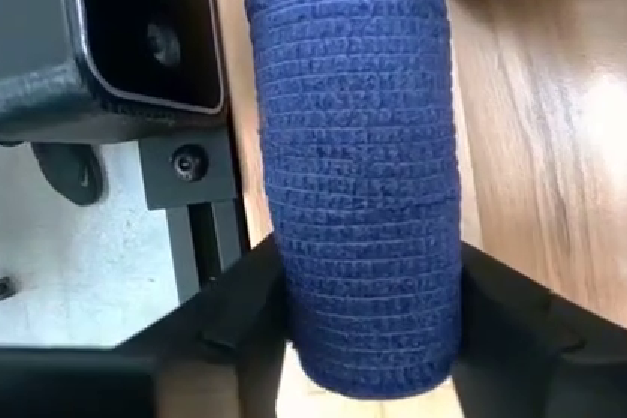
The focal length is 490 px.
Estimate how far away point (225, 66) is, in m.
0.113
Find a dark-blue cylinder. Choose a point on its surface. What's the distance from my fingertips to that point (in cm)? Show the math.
Where the fingertips would meet: at (361, 250), depth ~ 10.9 cm
Dark-blue cylinder: at (350, 120), depth ~ 7.1 cm
Ahead = object depth - fingertip depth = 7.1 - 10.9 = -3.8 cm
Right of the fingertips ~ -0.5 cm
Down from the fingertips ~ -2.5 cm
Distance = sqrt(ahead**2 + right**2 + down**2) = sqrt((-3.8)**2 + (-0.5)**2 + (-2.5)**2) = 4.6 cm
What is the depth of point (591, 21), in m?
0.100
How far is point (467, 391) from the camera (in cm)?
8.5
